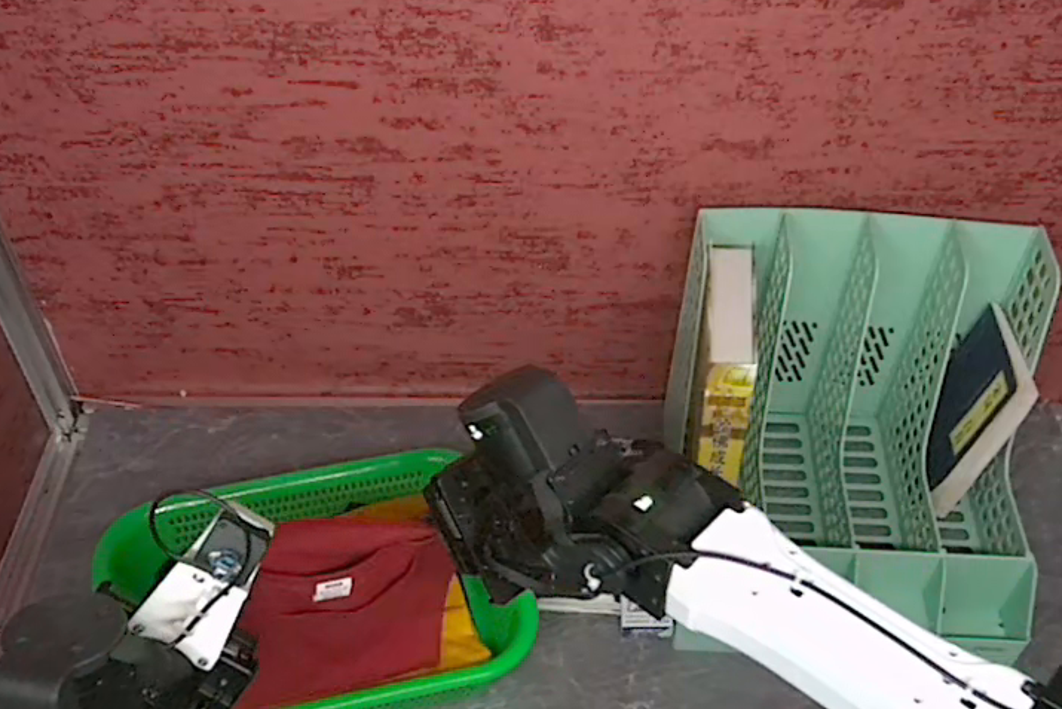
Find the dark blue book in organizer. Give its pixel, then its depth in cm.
(985, 390), 104.7 cm
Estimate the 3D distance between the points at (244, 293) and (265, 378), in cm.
12.1
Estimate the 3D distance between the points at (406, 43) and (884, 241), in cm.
48.6
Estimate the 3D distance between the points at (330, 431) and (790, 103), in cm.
58.9
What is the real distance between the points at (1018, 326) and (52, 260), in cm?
97.8
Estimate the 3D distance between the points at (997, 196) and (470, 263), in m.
0.528
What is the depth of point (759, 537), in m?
0.571
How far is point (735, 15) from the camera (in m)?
0.915
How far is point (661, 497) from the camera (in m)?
0.590
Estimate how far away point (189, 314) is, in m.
1.177
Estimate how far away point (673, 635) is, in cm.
101.7
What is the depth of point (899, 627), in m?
0.536
